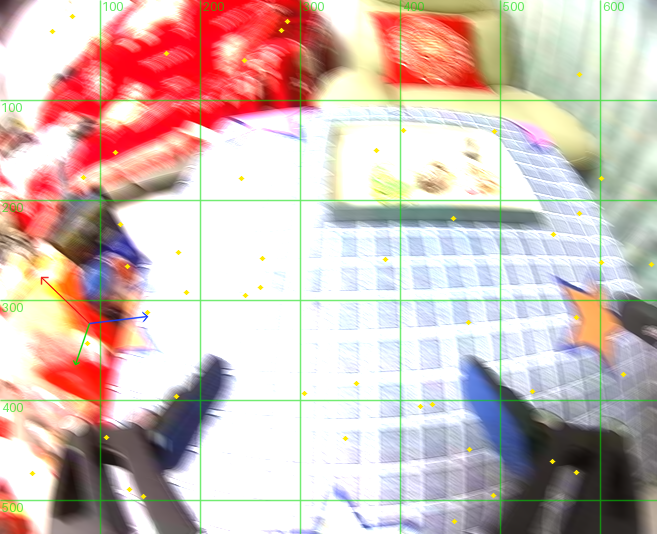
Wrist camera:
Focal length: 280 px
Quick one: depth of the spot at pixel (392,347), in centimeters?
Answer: ~25.3 centimeters
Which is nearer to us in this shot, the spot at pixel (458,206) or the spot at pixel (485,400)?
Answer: the spot at pixel (485,400)
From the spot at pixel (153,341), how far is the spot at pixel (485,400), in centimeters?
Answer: ~33.5 centimeters
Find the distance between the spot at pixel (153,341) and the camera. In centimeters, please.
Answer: ~27.6 centimeters
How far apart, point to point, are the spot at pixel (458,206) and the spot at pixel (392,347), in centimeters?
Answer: ~18.3 centimeters
